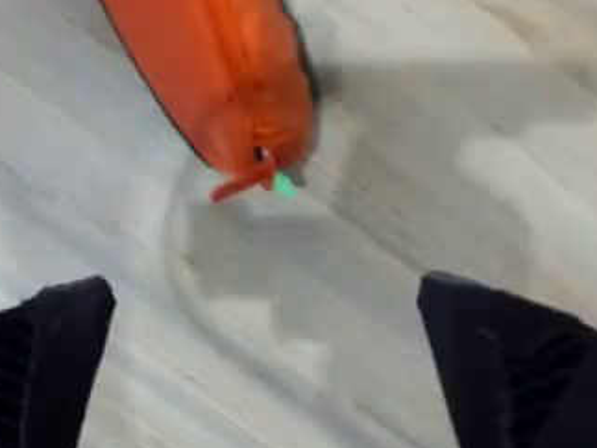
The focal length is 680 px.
- Given the bag seen at (x=189, y=17) and the spot at (x=433, y=410), return the one farther from the camera.
= spot at (x=433, y=410)
- Can you estimate how far the spot at (x=365, y=108) is from the bag seen at (x=189, y=17) in cm? Number only.
= 12.4
- distance the spot at (x=442, y=43) and the spot at (x=438, y=91)
Report lengths in cm. Number only.
= 2.6
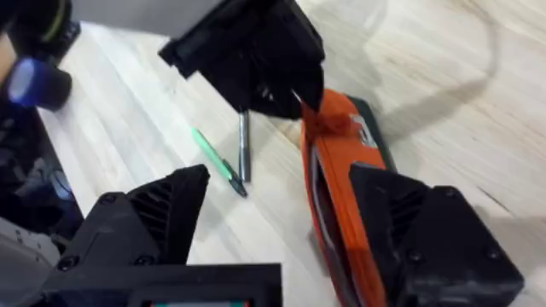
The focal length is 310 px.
- Given the spot at (x=306, y=292) and the bag seen at (x=336, y=162), return the one farther from the camera.
= spot at (x=306, y=292)
- Can you estimate how far the spot at (x=97, y=222) is from the bag seen at (x=336, y=162) in cm? Number only.
= 18.1
- distance the spot at (x=306, y=292) and the spot at (x=23, y=141)
Report lengths in cm. Number only.
= 306.4
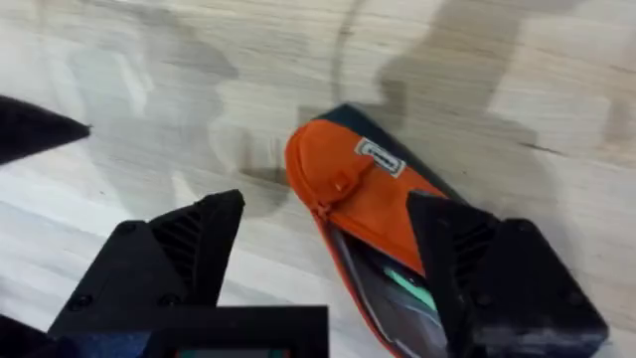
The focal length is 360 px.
- Given the spot at (x=245, y=238) and the bag seen at (x=363, y=203), return the one farther from the camera.
= spot at (x=245, y=238)
- Can you estimate how far the bag seen at (x=363, y=203) is from the green pen seen at (x=412, y=288) in cm? Number only.
= 11.0
- distance the spot at (x=620, y=120) and the spot at (x=292, y=163)
Report lengths in cm. Number only.
= 23.4
